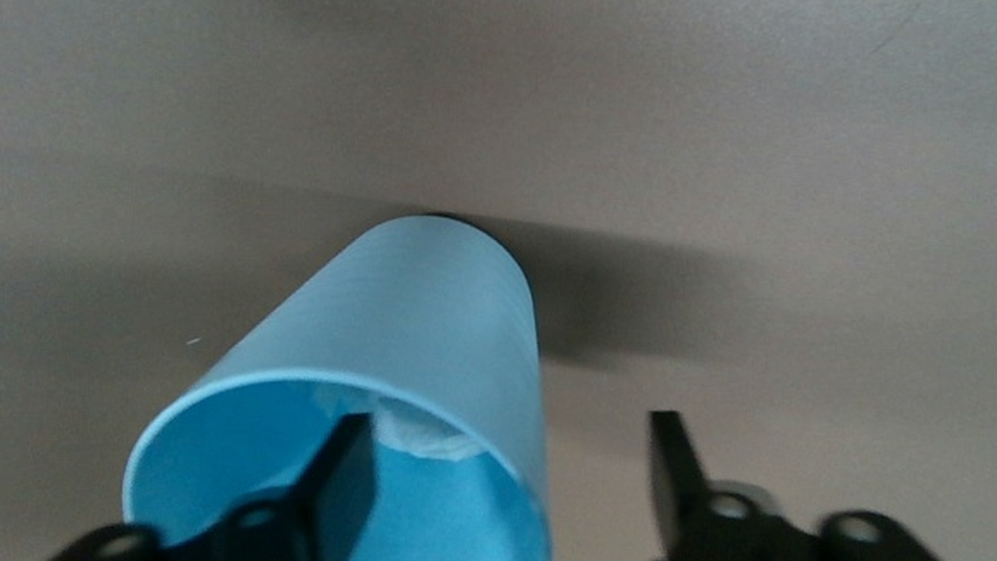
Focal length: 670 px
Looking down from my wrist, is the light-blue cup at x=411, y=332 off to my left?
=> yes
